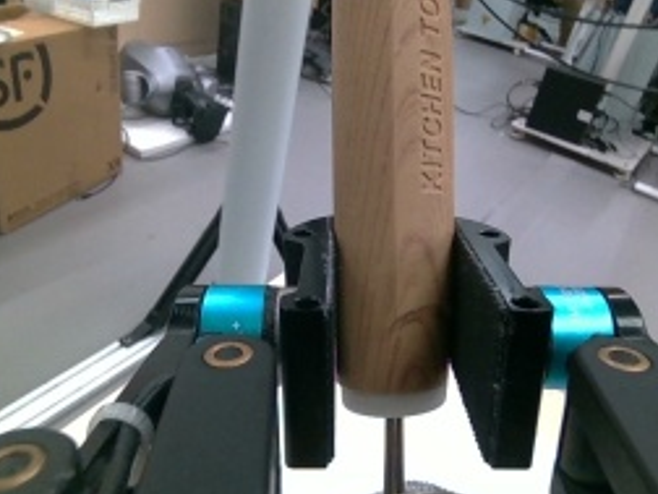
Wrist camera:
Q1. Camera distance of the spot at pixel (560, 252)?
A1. Roughly 6.9 ft

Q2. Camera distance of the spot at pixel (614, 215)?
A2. Roughly 8.1 ft

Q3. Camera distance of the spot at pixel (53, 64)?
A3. Roughly 5.1 ft

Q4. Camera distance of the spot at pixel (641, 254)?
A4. Roughly 7.3 ft

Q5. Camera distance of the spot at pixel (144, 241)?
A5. Roughly 5.6 ft

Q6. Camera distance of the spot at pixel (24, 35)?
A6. Roughly 4.8 ft

